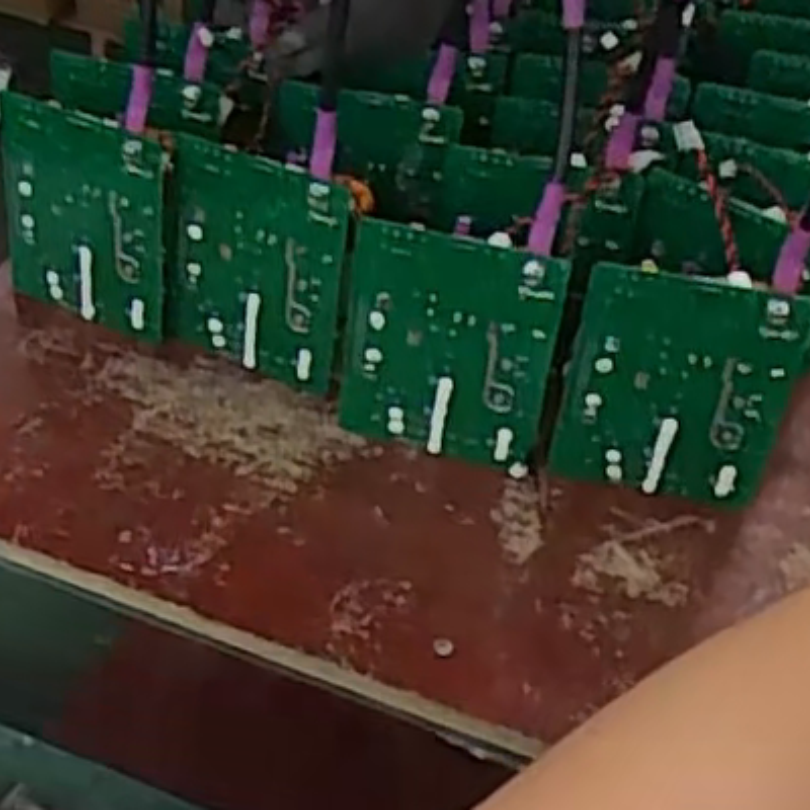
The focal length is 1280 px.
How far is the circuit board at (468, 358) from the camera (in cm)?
75.2
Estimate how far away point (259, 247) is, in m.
0.795
